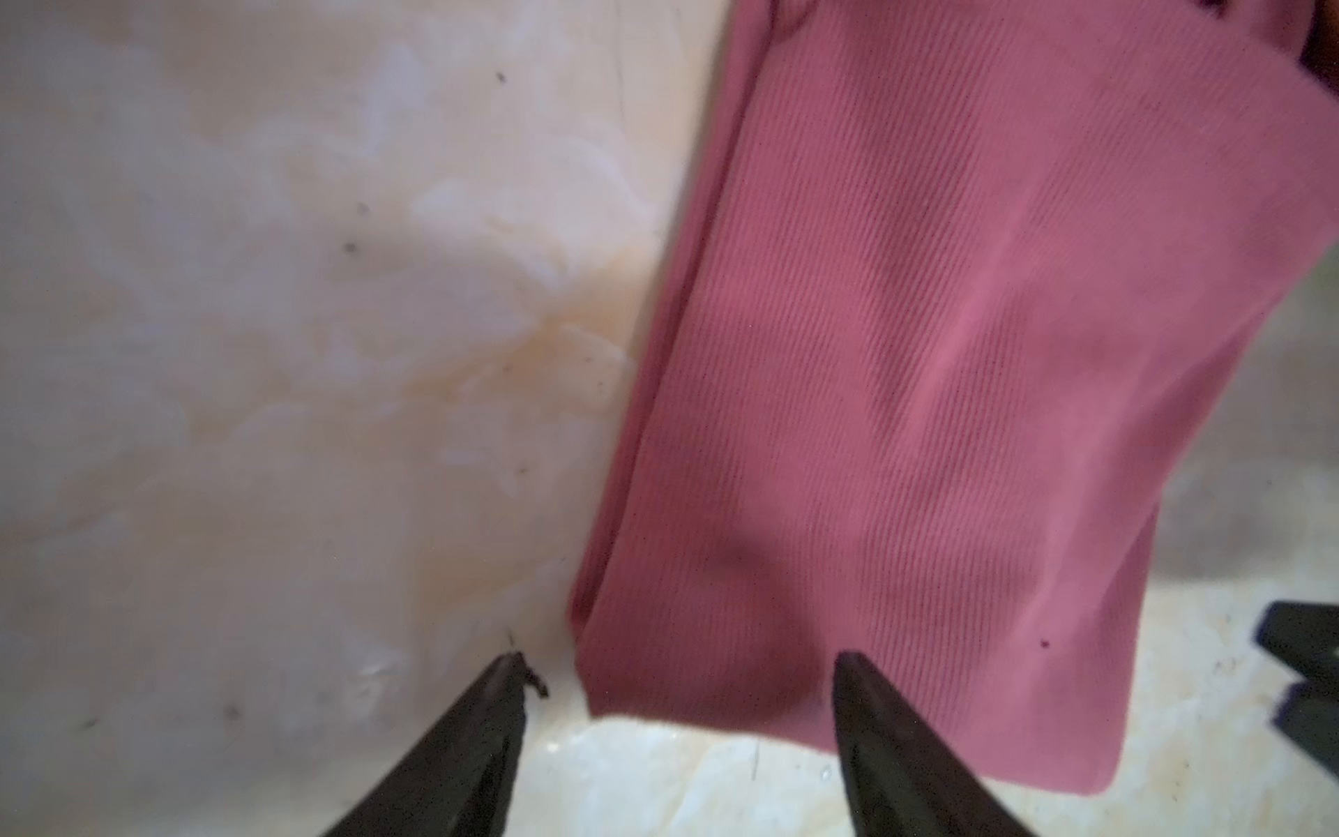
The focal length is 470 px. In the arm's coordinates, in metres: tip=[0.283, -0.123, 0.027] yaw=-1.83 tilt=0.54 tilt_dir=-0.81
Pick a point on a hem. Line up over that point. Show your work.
Hem: at (726, 696)
Spot straight below the gripper: (661, 662)
Gap right in the picture ≈ 0.015 m
Gap up in the picture ≈ -0.009 m
Picture right, in the arm's axes = (cos(yaw), sin(yaw)) = (cos(-1.83), sin(-1.83)) = (-0.256, -0.967)
Picture up, in the arm's axes = (-sin(yaw), cos(yaw)) = (0.967, -0.256)
Move = gap right × picture right + gap up × picture up = 0.015 × (-0.256, -0.967) + (-0.009) × (0.967, -0.256) = (-0.013, -0.012) m
New position = tip + move = (0.283, -0.123) + (-0.013, -0.012) = (0.270, -0.135) m
Distance to move = √((-0.013)² + (-0.012)²) = 0.018 m
Lined up before moving (within 0.02 m)? 0.018 < 0.02, so yes
